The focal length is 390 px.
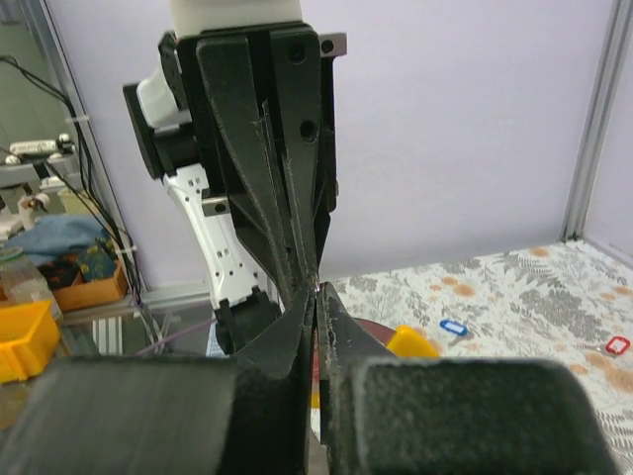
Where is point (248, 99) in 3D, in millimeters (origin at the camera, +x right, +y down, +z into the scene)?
(-30, -61, 164)

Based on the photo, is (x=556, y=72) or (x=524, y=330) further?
(x=556, y=72)

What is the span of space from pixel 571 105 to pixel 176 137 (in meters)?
0.794

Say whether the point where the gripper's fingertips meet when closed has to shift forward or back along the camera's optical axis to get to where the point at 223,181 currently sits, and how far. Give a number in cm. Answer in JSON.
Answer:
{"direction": "forward", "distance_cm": 6.7}

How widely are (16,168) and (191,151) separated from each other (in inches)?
15.24

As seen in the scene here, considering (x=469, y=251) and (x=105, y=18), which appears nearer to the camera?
(x=105, y=18)

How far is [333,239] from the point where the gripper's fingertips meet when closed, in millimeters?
722

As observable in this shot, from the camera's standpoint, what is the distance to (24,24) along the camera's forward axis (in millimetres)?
599

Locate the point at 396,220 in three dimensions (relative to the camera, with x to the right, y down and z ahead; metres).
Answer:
(0.171, -0.049, 0.870)

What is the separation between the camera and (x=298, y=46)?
163 millimetres

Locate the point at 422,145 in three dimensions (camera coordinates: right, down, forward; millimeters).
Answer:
(213, -199, 802)

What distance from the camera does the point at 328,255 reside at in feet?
2.905

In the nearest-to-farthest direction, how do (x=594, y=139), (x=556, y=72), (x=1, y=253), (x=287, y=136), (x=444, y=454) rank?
(x=444, y=454) < (x=287, y=136) < (x=1, y=253) < (x=556, y=72) < (x=594, y=139)

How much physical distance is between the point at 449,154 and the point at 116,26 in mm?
659

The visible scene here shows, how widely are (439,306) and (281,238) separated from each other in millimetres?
613

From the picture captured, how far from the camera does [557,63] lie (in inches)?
30.08

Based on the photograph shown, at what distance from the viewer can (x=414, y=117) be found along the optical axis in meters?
0.772

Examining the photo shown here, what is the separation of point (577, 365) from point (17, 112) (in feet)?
8.366

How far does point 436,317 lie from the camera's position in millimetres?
689

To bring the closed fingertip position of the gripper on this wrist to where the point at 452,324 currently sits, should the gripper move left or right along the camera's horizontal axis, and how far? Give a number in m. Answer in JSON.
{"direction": "right", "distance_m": 0.229}

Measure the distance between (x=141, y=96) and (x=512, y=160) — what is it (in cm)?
74.7

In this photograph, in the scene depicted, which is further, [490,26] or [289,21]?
[490,26]

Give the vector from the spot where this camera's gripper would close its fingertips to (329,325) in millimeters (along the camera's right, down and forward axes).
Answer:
(3, 3, -49)

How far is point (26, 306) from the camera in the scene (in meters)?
0.683

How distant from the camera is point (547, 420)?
3.1 cm

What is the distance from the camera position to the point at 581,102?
2.650 feet

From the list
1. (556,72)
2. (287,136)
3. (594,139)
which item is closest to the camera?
(287,136)
